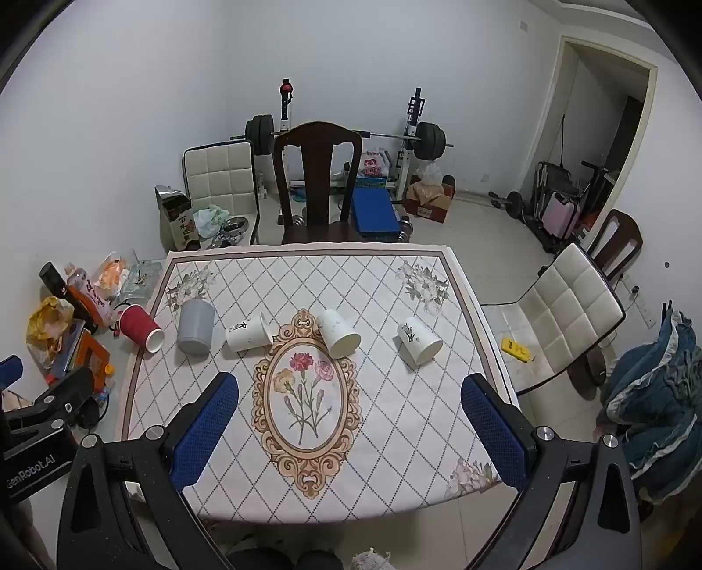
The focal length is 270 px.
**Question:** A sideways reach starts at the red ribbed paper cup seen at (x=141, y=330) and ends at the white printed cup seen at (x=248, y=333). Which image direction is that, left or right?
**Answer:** right

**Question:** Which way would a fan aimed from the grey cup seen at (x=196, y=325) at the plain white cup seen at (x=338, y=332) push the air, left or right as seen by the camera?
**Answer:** right

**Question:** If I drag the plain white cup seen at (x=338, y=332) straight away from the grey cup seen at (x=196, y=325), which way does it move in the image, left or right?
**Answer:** right

